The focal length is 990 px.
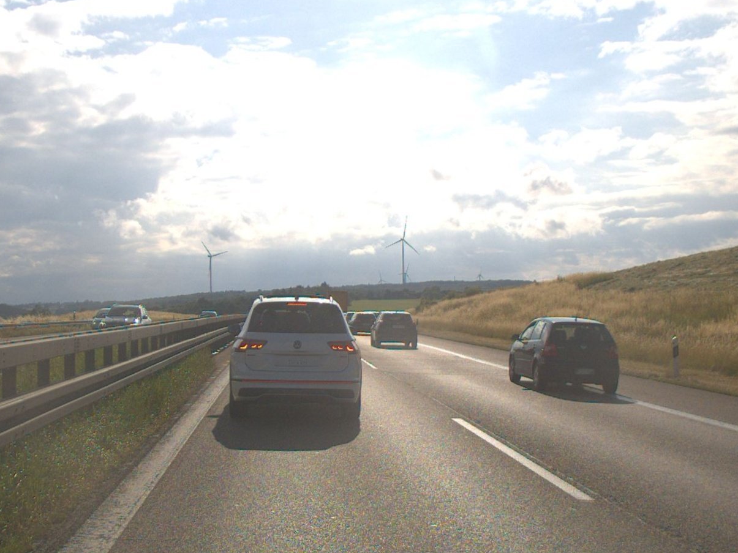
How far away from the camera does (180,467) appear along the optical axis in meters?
9.43

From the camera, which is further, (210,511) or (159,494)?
(159,494)

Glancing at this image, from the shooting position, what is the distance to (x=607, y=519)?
292 inches

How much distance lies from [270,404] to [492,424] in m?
3.04

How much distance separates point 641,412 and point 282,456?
7668 millimetres

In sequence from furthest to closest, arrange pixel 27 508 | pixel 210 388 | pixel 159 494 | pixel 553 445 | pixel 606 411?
pixel 210 388 > pixel 606 411 > pixel 553 445 > pixel 159 494 > pixel 27 508

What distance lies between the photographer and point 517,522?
23.7 ft

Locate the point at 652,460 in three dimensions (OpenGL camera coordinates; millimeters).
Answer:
(2944, -1833, -10506)

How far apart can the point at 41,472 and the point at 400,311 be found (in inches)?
1335

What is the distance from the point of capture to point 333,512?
744 centimetres

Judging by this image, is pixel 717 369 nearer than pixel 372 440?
No

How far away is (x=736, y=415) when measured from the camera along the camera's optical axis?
15952 millimetres

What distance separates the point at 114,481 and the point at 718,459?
631cm

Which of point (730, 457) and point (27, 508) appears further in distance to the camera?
point (730, 457)

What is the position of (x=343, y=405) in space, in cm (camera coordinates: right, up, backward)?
(-34, -168, -1342)

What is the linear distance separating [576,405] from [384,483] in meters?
8.79

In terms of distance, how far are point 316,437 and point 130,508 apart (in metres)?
4.61

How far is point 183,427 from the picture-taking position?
40.9 ft

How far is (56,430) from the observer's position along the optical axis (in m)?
9.44

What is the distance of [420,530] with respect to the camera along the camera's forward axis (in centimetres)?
689

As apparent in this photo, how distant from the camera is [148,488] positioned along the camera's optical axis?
8.23 meters

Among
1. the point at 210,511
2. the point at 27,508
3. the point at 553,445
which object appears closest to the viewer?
the point at 27,508

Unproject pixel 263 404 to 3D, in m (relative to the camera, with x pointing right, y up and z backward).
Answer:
(-1.37, -1.58, -12.74)
